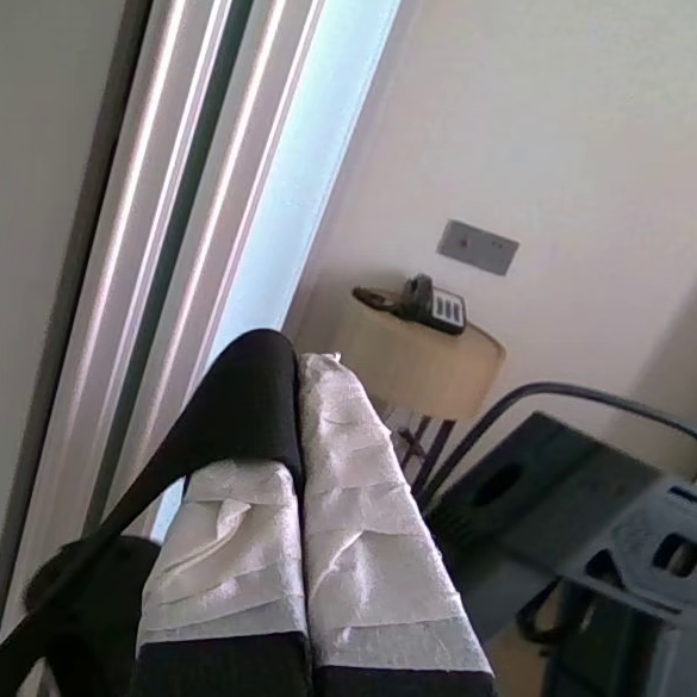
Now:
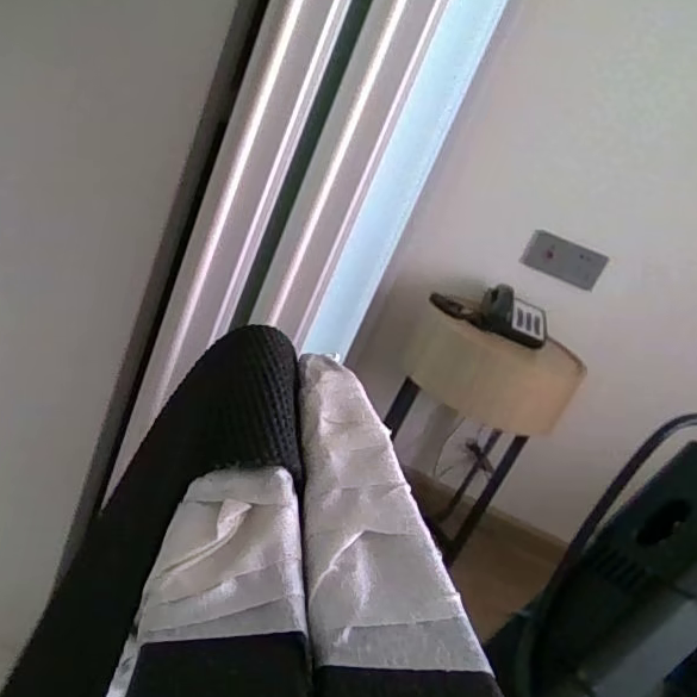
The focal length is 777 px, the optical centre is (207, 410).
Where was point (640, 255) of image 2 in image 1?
[548, 239]
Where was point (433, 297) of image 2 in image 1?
[355, 291]
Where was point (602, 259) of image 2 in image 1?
[513, 244]
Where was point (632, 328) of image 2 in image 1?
[545, 309]
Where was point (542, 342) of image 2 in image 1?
[462, 328]
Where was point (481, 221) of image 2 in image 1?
[397, 214]
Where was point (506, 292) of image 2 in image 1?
[425, 282]
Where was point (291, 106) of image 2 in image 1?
[177, 124]
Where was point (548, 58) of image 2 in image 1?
[448, 55]
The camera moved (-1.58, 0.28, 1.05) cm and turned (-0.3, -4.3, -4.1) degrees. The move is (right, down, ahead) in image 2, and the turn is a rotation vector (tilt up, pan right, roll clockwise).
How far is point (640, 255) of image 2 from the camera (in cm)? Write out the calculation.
Match in image 1: (548, 239)
Lens distortion: small
With the camera's turn undone = (548, 239) rotated by (0.3, 4.3, 4.1) degrees = (633, 256)
Parallax in x = 633 - 640 = -7 px, too small to triangulate
Depth ≈ 194.8 cm
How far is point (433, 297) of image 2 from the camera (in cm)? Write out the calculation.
Match in image 1: (355, 291)
Lens distortion: small
With the camera's turn undone = (355, 291) rotated by (0.3, 4.3, 4.1) degrees = (425, 298)
Parallax in x = 425 - 433 = -8 px, too small to triangulate
Depth ≈ 195.9 cm
